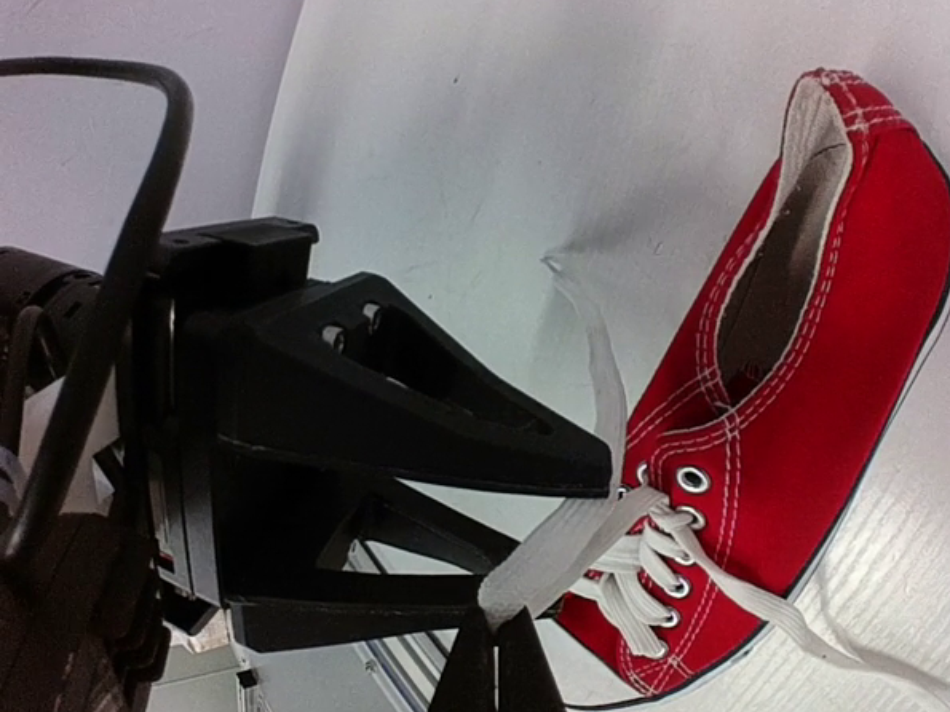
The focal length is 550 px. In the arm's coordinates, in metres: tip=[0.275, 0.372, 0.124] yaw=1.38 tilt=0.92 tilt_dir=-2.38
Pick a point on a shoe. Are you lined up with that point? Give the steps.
Shoe: pixel (815, 375)
Going straight down, the gripper lands at: (686, 532)
Offset right in the image ≈ 0.032 m
Offset up in the image ≈ 0.044 m
Image right, in the arm's axes = (cos(yaw), sin(yaw)) = (cos(1.38), sin(1.38)) = (0.190, 0.982)
Image up, in the arm's axes = (-sin(yaw), cos(yaw)) = (-0.982, 0.190)
Move = offset right × image right + offset up × image up = 0.032 × (0.190, 0.982) + 0.044 × (-0.982, 0.190) = (-0.037, 0.040) m
Target = tip + move = (0.275, 0.372) + (-0.037, 0.040) = (0.238, 0.412) m
Distance to move = √((-0.037)² + 0.040²) = 0.054 m
Lined up (within 0.02 m)? 0.054 ≥ 0.02, so no
